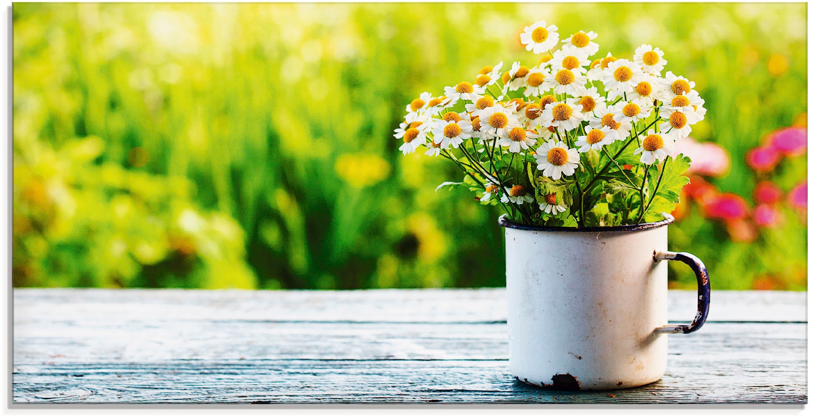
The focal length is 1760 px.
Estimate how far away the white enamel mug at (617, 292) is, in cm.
85.5
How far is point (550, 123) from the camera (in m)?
0.838
